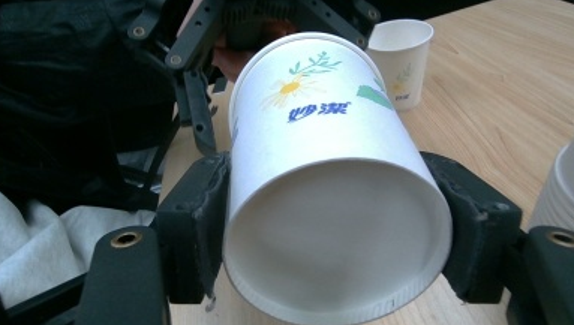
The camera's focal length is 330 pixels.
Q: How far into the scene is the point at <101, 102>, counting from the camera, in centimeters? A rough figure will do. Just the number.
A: 33
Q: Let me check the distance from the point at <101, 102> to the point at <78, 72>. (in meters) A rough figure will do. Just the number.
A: 0.04
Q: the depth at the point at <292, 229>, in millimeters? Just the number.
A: 74
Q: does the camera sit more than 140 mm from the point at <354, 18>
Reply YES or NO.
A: YES
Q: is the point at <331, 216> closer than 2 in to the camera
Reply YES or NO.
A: NO
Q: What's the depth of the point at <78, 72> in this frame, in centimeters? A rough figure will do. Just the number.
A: 30
